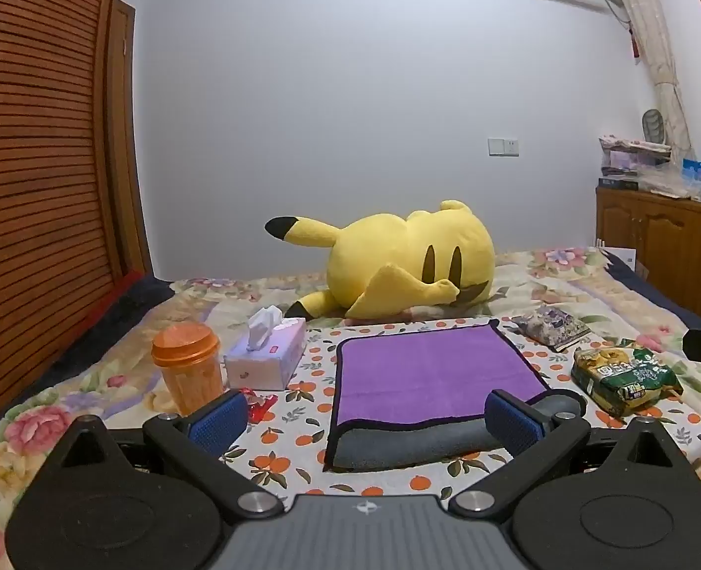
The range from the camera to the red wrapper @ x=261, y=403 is 0.472 meters.
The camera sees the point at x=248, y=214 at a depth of 1.871 meters.
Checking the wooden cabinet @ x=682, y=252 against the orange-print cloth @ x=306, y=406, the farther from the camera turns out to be the wooden cabinet.
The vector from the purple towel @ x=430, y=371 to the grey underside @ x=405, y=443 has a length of 0.187 meters.
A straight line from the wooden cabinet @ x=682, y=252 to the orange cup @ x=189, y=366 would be 1.745 meters long.
